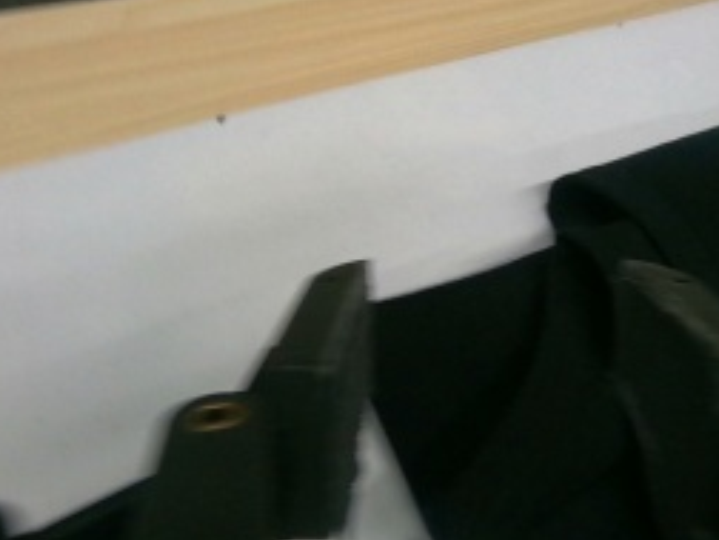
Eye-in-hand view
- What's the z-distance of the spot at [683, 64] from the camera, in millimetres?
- 283 millimetres.
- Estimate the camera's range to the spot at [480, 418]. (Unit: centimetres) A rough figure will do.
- 18 centimetres.
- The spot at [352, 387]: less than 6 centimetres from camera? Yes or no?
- No.
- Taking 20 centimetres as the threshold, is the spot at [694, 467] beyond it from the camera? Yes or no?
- No.
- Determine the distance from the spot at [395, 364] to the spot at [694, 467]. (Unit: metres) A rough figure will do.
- 0.12 metres.
